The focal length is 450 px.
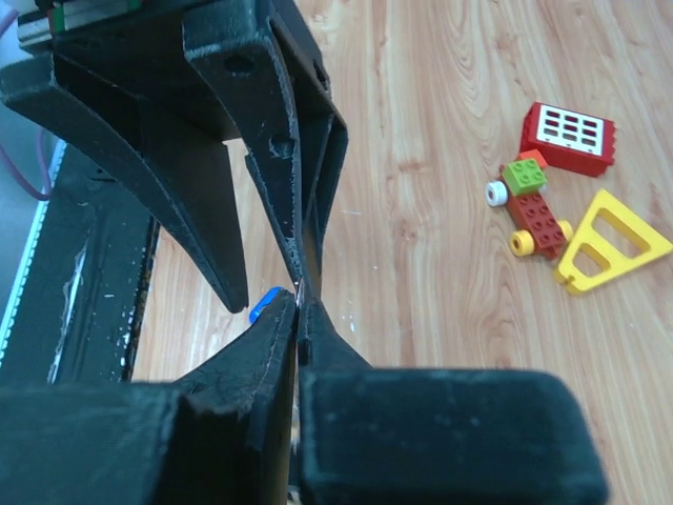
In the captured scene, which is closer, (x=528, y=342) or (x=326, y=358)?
(x=326, y=358)

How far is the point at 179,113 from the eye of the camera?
0.17m

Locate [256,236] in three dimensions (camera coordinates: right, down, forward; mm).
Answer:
(-89, -18, 493)

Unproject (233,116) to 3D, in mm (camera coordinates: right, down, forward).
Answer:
(-29, -39, 128)

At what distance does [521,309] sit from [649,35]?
493 mm

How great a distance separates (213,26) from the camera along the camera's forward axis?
10.6 cm

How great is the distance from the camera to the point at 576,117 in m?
0.55

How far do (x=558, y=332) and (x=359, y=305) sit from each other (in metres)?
0.20

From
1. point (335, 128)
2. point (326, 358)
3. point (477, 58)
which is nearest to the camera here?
point (326, 358)

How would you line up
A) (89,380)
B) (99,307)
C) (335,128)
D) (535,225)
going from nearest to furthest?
(335,128)
(89,380)
(99,307)
(535,225)

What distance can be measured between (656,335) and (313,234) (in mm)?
451

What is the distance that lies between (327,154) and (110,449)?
17.5 centimetres

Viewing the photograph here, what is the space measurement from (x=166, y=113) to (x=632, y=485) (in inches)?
19.11

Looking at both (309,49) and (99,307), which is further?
(99,307)

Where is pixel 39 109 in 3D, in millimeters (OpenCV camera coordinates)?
(-84, -40, 122)

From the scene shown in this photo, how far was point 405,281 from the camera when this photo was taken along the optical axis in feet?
1.58

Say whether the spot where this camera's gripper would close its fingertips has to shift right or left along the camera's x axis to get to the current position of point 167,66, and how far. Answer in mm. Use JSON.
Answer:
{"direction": "left", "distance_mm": 38}

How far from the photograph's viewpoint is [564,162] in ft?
1.78

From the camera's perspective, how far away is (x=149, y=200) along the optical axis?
15.9 cm

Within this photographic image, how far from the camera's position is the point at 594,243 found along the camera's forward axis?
1.622ft

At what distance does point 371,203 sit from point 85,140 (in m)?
0.40

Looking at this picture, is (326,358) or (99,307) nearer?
(326,358)

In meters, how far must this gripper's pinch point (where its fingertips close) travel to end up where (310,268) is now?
0.03

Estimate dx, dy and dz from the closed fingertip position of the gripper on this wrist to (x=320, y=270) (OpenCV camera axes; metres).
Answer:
(0.005, -0.009, 0.046)

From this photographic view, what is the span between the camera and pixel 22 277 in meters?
0.45

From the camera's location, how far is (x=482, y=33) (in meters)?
0.65

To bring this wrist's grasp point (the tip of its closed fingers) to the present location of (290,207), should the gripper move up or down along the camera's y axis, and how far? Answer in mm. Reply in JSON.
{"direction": "up", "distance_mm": 33}
